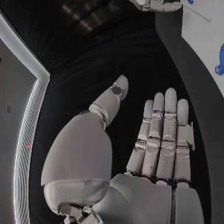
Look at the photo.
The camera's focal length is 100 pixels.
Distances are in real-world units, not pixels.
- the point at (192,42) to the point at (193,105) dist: 21 centimetres
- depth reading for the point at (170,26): 35 centimetres
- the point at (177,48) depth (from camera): 35 centimetres
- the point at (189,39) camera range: 22 centimetres
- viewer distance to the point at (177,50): 36 centimetres
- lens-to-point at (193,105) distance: 30 centimetres
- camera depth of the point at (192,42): 21 centimetres
